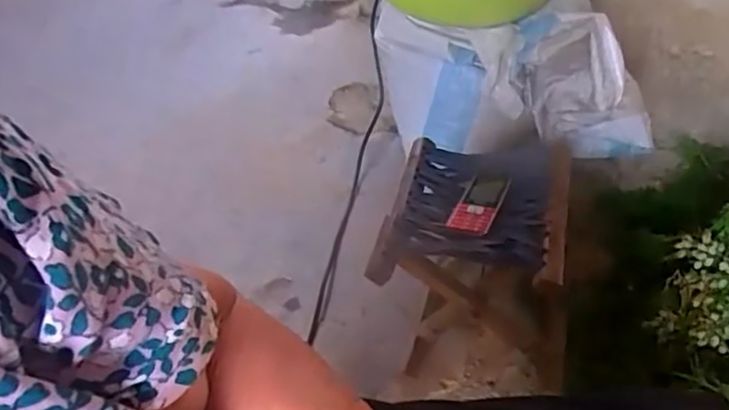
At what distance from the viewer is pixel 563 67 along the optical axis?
923 millimetres

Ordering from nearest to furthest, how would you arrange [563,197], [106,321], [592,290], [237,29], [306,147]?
[106,321]
[563,197]
[592,290]
[306,147]
[237,29]

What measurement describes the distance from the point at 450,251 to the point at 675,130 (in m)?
0.662

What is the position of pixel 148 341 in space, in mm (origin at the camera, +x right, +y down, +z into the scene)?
(-79, 51, 250)

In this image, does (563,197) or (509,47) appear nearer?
(563,197)

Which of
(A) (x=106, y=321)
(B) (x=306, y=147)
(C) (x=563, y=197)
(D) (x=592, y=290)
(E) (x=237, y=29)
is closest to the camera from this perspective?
(A) (x=106, y=321)

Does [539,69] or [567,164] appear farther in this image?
[539,69]

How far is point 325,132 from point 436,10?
47.0 centimetres

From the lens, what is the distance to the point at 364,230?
1.123 meters

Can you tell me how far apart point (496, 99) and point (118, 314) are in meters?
0.900

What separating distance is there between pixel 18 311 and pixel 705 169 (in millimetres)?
1097

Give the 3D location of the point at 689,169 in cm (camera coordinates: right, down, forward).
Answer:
(60.9, -6.7, 106.0)

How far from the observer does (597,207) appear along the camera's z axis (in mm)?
1061

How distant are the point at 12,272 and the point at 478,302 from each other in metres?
0.631

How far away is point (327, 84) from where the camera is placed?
60.85 inches

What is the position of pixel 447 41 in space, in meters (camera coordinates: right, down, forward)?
(0.153, -0.292, 1.082)

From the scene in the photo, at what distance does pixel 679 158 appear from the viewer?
109.5 cm

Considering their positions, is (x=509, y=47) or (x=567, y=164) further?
(x=509, y=47)

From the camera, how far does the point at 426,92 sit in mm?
1151

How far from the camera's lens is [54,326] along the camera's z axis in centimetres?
21.4

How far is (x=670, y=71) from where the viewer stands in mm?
1105

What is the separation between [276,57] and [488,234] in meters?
1.158

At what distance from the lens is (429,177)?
85.1 centimetres
